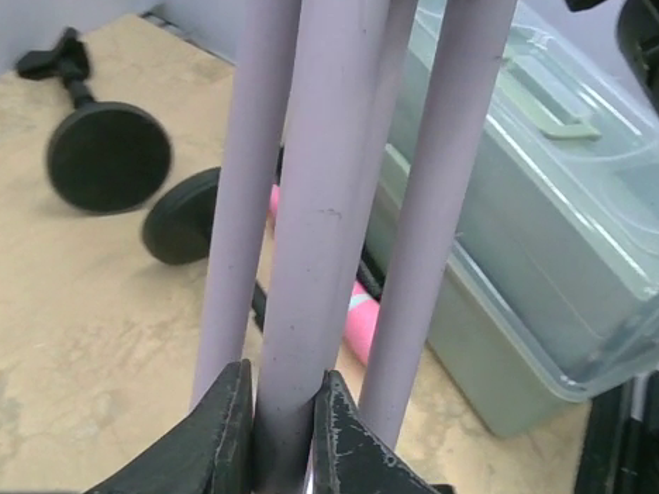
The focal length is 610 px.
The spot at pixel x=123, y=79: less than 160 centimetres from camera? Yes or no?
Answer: Yes.
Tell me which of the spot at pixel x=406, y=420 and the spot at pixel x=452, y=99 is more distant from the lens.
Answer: The spot at pixel x=406, y=420.
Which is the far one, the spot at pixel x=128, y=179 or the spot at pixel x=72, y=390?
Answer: The spot at pixel x=128, y=179.
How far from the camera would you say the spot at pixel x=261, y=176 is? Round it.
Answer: 14 centimetres.
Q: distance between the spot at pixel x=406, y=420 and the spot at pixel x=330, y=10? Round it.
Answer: 46 centimetres.
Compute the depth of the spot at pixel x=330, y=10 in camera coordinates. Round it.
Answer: 10 centimetres.
